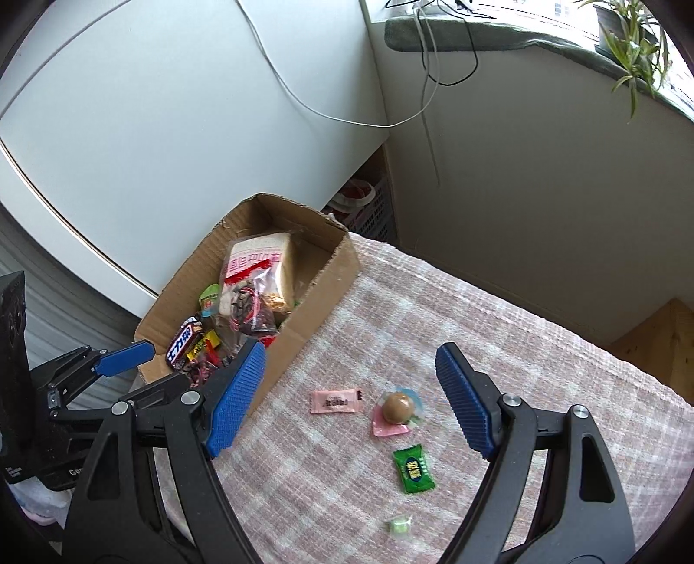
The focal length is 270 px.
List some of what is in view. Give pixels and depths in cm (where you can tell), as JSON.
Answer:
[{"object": "green candy", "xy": [413, 471], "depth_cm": 17.1}, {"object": "cardboard box", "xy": [334, 278], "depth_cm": 24.3}, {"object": "pink candy", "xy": [336, 401], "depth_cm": 21.9}, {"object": "small pale green sweet", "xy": [400, 526]}, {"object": "checked cloth", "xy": [521, 339], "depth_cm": 20.8}]

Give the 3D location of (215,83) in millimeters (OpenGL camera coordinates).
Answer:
(-173, 249, -250)

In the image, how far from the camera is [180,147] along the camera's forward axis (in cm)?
25.9

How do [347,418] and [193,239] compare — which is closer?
[347,418]

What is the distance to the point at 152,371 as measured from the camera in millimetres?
231

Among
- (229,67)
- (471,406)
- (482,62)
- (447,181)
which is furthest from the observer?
(447,181)

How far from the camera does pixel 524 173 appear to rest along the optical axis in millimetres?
457

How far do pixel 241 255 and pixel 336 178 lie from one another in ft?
1.105

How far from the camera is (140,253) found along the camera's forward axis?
0.268 meters

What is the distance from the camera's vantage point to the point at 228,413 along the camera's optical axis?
71 mm

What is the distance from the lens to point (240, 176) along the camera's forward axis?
35.6cm

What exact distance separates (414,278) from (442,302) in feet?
0.127

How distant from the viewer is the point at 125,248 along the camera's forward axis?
246 millimetres

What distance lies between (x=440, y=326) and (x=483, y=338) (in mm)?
43

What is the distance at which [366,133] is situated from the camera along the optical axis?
1.815 feet

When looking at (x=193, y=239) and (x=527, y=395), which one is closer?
(x=527, y=395)

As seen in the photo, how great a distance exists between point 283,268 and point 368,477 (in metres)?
0.216

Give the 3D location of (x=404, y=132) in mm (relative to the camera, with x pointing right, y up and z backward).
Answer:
(139, 347, -584)
